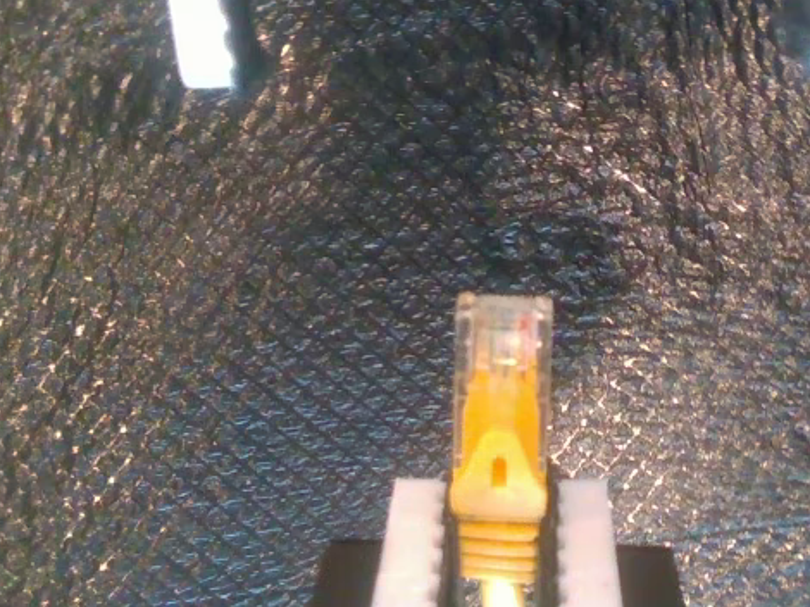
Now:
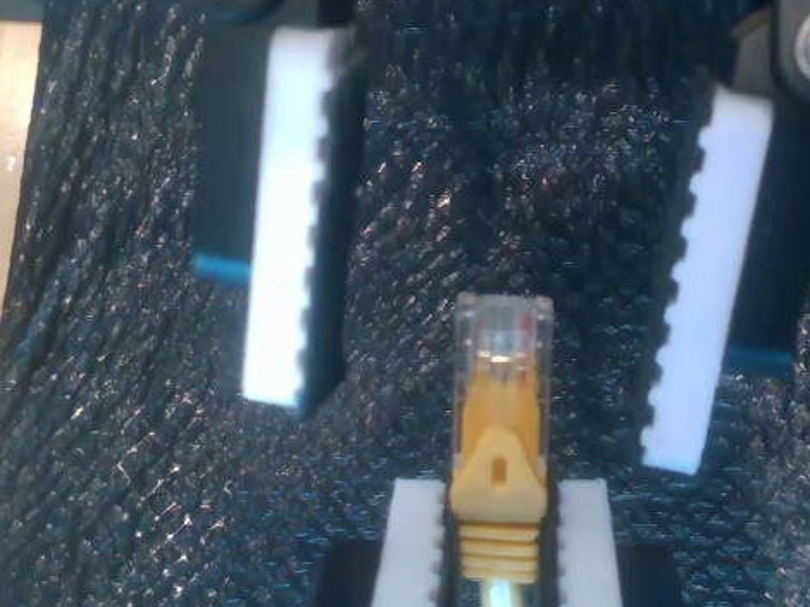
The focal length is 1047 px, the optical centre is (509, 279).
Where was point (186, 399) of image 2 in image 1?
[96, 313]
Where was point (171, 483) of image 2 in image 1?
[98, 396]
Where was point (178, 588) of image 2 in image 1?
[127, 492]
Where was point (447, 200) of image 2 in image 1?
[325, 79]
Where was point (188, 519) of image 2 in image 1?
[123, 427]
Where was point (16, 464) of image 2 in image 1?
out of view
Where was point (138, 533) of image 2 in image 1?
[75, 448]
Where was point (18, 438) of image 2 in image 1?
out of view
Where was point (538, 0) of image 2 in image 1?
out of view
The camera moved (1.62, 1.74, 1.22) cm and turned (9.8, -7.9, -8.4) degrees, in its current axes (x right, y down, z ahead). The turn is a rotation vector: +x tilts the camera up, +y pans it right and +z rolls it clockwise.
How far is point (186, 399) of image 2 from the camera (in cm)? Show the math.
Same point in image 1: (96, 313)
Lens distortion: small
Corrected for the turn = (96, 313) rotated by (-9.8, 7.9, 8.4) degrees = (237, 440)
Parallax in x = 237 − 186 = 51 px
Pixels from centre = 237 − 509 = -272 px
Depth = (focal length × move right − pixels from centre × move ahead) ÷ parallax = (1047 × 1.62 − (-272) × 1.22) ÷ 51 = (1696.14 − (-331.84)) ÷ 51 = 2027.98 ÷ 51 = 39.8 cm
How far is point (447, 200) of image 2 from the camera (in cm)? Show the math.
Same point in image 1: (325, 79)
Lens distortion: small
Corrected for the turn = (325, 79) rotated by (-9.8, 7.9, 8.4) degrees = (490, 248)
Parallax in y = 248 − 200 = 48 px
Pixels from centre = 248 − 279 = -31 px
Depth = (focal length × move down − pixels from centre × move ahead) ÷ parallax = (1047 × 1.74 − (-31) × 1.22) ÷ 48 = (1821.78 − (-37.82)) ÷ 48 = 1859.6 ÷ 48 = 38.7 cm
